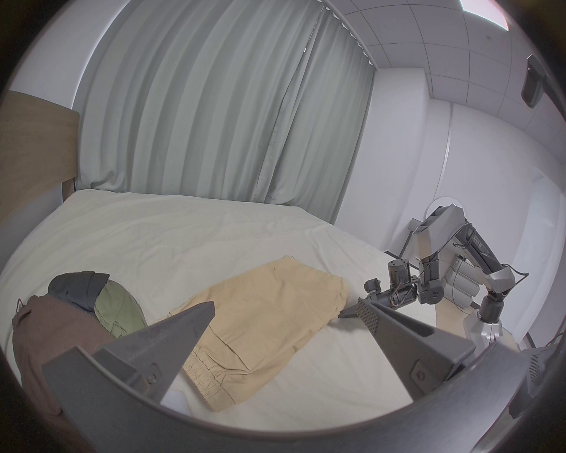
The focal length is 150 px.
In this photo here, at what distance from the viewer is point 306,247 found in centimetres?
73.2

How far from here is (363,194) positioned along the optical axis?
201.8cm

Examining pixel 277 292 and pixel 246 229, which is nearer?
pixel 277 292

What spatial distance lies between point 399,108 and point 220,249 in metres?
2.84

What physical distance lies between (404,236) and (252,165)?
2300 millimetres

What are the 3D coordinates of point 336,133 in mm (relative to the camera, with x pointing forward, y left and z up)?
(1579, -629, 1105)

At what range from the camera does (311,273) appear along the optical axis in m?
0.51

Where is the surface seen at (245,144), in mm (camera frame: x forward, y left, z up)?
(1119, 299, 658)

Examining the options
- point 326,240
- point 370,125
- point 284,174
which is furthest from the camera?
point 370,125

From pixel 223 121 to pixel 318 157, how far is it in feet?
3.47

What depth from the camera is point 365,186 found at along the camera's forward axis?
1.99 meters

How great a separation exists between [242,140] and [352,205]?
67.84 inches

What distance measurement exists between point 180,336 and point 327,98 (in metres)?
1.96

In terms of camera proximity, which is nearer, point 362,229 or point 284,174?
point 284,174

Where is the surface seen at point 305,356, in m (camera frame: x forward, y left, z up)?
(0.243, -0.044, -0.253)

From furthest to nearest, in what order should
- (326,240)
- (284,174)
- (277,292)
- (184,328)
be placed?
1. (284,174)
2. (326,240)
3. (277,292)
4. (184,328)

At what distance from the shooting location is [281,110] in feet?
3.65

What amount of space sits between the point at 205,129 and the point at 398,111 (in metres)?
2.53

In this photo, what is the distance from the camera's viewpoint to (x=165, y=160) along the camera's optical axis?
80.0 cm

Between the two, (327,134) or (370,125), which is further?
(370,125)

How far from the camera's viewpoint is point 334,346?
27.4cm

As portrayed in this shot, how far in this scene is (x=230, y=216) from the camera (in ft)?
2.77

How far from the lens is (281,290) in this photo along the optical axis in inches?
15.25
